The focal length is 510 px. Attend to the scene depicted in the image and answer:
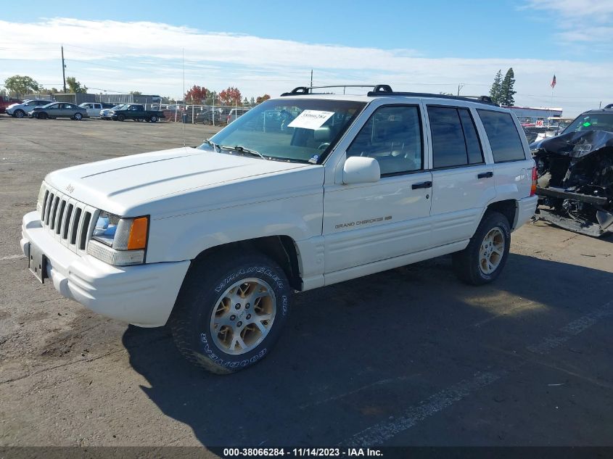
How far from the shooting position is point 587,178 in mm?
8742

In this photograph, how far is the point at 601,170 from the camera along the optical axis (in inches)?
333

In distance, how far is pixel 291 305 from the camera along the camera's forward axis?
383 cm

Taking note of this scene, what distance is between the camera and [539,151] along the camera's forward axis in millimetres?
9148

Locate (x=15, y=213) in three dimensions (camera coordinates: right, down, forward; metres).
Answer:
(-4.37, -0.24, 7.62)

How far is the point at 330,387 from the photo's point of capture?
11.5ft

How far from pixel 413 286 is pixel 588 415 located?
2.45 meters

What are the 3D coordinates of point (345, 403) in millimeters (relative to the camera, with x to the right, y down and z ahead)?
(255, 1135, 3311)

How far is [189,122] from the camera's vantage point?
145 feet

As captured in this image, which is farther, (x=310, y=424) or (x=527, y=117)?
(x=527, y=117)

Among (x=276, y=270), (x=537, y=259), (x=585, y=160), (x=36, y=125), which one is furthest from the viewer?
(x=36, y=125)

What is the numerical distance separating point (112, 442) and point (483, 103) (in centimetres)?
489

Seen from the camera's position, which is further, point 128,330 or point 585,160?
point 585,160

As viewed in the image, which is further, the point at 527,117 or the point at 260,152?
the point at 527,117

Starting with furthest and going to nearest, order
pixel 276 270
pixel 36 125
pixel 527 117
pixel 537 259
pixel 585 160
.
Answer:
pixel 527 117 → pixel 36 125 → pixel 585 160 → pixel 537 259 → pixel 276 270

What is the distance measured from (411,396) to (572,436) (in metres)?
0.98

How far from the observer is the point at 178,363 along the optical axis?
3691 mm

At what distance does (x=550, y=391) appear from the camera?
11.8ft

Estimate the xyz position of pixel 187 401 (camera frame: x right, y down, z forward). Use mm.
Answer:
(-763, 1102, 3256)

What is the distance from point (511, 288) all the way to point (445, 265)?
0.91 meters

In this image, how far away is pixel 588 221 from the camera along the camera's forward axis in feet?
28.4

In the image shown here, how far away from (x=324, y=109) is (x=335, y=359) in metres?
2.07

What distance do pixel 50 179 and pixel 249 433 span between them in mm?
2502
